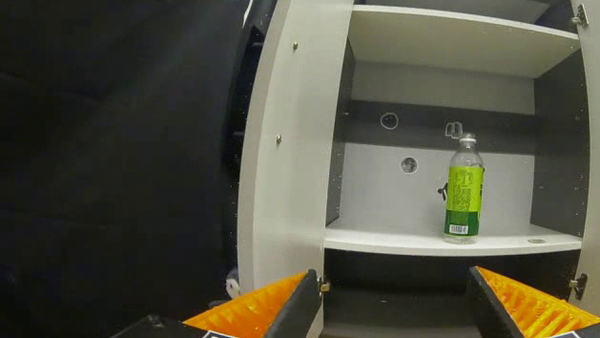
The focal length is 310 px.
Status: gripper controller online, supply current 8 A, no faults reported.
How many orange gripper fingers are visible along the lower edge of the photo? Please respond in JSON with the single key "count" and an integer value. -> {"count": 2}
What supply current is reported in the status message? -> 8 A
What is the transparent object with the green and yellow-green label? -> A bottle
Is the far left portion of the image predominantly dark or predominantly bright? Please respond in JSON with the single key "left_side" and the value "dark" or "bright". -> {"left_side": "dark"}
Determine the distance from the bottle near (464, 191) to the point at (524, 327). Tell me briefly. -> approx 39.3 centimetres
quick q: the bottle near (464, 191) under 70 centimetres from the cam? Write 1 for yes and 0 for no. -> 1
